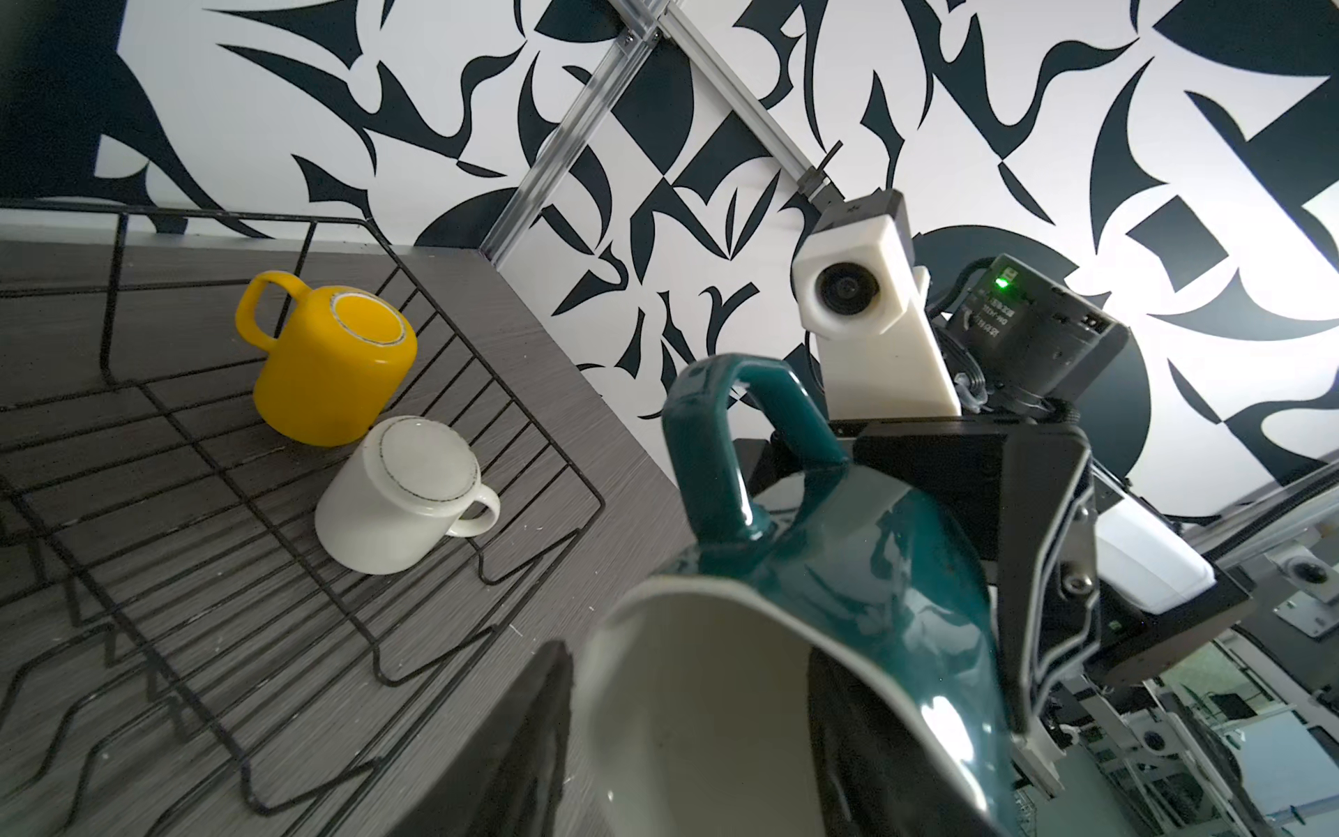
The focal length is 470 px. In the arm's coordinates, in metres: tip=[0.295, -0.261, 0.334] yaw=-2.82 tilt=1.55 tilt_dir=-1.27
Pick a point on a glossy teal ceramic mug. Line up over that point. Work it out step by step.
Glossy teal ceramic mug: at (870, 566)
Going straight down, the gripper lands: below the picture
Error right in the picture ≈ 0.012 m
Error up in the picture ≈ 0.004 m
Picture right, in the arm's axes = (cos(yaw), sin(yaw)) = (cos(-2.82), sin(-2.82)) = (-0.949, -0.316)
Picture up, in the arm's axes = (-sin(yaw), cos(yaw)) = (0.316, -0.949)
Move = error right · picture right + error up · picture up = 0.012 · (-0.949, -0.316) + 0.004 · (0.316, -0.949) = (-0.010, -0.008) m
Goal = tip + move = (0.295, -0.261) + (-0.010, -0.008) = (0.285, -0.269) m
Length of the move = √((-0.010)² + (-0.008)²) = 0.013 m
Lined up already (within 0.02 m)? 0.013 < 0.02, so yes
